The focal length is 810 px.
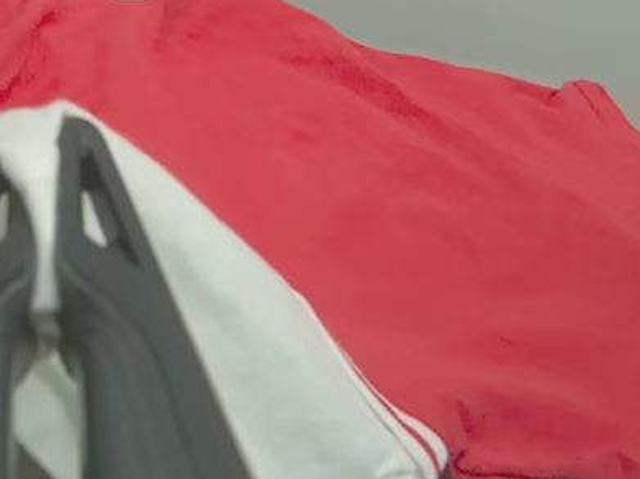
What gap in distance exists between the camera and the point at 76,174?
9.0 cm

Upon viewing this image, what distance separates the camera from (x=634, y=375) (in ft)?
1.101

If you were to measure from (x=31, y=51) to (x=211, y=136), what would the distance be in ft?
0.275

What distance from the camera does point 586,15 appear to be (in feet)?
3.162

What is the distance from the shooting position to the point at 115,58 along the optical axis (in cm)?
33.8

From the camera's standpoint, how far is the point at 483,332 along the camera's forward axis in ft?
1.027

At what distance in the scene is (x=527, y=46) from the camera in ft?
3.178

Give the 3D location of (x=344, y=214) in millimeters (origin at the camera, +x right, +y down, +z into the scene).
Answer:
(9, -10, 331)

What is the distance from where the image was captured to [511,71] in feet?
3.208

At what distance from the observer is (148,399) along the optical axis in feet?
0.230

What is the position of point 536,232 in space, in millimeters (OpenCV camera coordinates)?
(86, -5, 381)

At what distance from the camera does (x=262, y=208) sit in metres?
0.309

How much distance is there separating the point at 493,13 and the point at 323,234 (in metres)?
0.675

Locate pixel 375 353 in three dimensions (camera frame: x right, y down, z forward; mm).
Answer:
(15, 34, 274)
